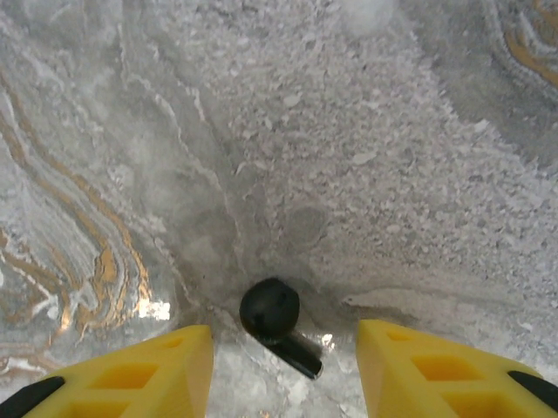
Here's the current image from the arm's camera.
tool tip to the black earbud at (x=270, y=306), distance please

roughly 11 millimeters

